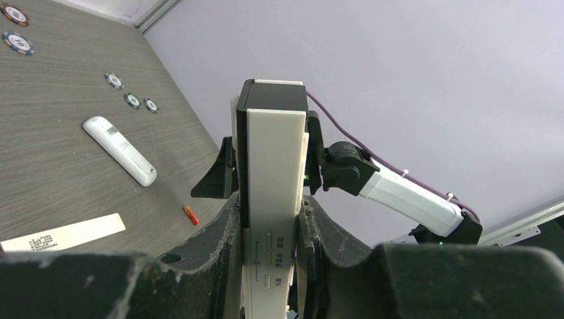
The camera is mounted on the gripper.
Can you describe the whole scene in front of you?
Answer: I'm looking past my dark gripper at a tilted view of a grey-brown wood-grain tabletop with a few small items scattered on it, set against a plain pale wall. A black-and-white robot arm with a cable running along it reaches in from the right.
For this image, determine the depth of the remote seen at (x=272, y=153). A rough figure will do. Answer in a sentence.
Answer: In this image, the depth of the remote seen at (x=272, y=153) is roughly 10 cm.
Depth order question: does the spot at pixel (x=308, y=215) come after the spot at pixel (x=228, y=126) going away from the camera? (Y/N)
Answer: N.
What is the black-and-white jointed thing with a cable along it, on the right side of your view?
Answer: A robot arm.
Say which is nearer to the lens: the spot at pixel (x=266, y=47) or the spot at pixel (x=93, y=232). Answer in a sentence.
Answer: Comparing the spot at pixel (x=266, y=47) with the spot at pixel (x=93, y=232), the nearer to the camera is the spot at pixel (x=93, y=232).
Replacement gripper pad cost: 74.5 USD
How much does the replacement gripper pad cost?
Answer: 74.5 USD
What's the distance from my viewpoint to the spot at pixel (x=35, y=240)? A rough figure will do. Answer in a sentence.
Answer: The z-distance from the camera to the spot at pixel (x=35, y=240) is 33 cm.
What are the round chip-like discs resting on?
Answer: They are resting on the wood-grain tabletop.
